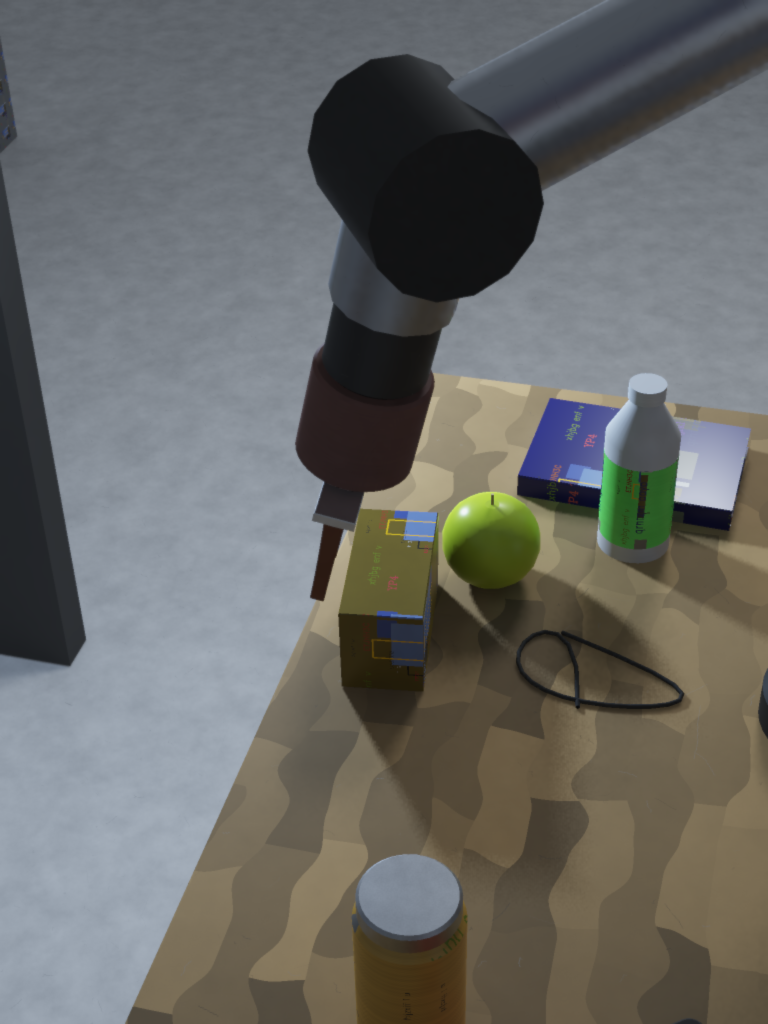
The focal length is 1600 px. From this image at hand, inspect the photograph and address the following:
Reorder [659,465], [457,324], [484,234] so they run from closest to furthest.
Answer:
[484,234] → [659,465] → [457,324]

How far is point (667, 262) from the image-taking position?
12.026 feet

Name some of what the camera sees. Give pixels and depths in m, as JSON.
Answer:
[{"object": "book", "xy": [579, 453], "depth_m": 1.431}, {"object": "box", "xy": [389, 600], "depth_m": 1.196}]

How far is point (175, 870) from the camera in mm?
2291

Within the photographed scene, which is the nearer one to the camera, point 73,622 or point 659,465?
point 659,465

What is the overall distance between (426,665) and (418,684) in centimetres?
2.4

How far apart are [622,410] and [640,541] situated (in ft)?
0.379

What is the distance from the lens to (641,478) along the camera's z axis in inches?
50.70

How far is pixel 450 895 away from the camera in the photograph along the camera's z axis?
90.1 cm

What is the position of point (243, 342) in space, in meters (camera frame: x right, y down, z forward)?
(-0.301, -0.363, 3.426)

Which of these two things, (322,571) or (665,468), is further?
(665,468)

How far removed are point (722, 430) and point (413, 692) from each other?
0.424 m

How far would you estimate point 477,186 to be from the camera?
0.718 metres

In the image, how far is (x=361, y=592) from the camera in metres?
1.204

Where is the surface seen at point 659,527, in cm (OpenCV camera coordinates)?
(22.8, 1.3, 132.4)

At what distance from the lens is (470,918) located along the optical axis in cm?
105.5

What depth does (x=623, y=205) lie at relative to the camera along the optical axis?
3.893 metres

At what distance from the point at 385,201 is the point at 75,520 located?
2.314 metres
